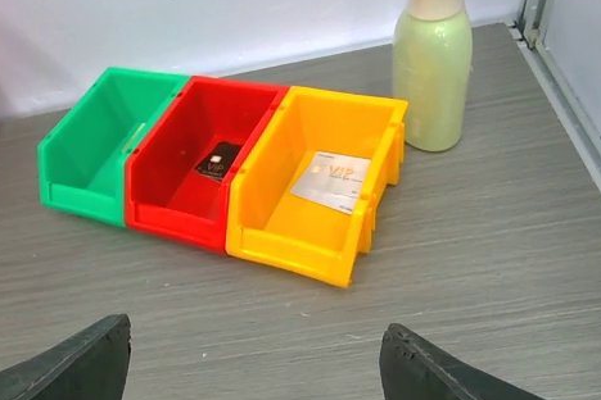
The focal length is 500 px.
* **the white card at (x=331, y=180) distance (gripper tips) (cm):** 38.6
